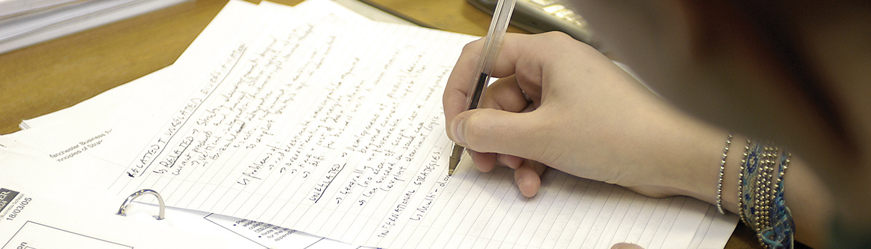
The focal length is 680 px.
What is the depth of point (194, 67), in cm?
56.6
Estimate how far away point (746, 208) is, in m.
0.41
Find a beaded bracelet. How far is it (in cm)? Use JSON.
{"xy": [721, 176], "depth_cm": 41.9}
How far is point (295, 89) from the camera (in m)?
0.55
